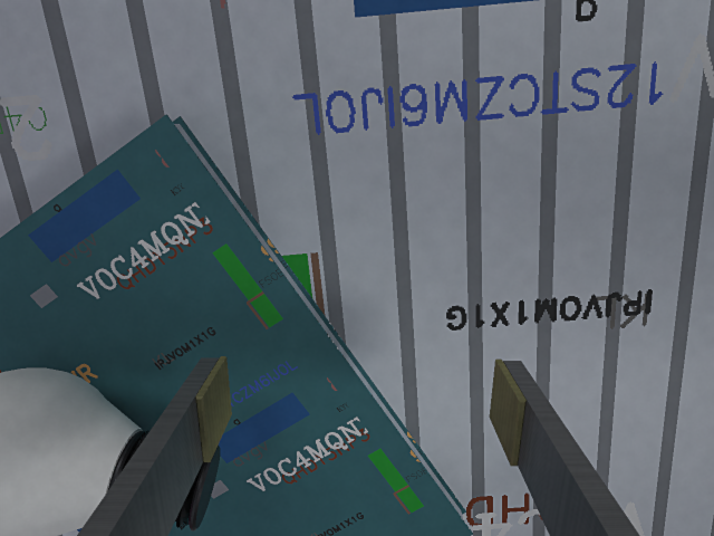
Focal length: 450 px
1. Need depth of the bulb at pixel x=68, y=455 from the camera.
12.6 cm.
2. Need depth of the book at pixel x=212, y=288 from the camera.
15.3 cm.
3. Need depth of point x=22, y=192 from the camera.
15.6 cm.
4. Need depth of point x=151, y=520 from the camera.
9.3 cm.
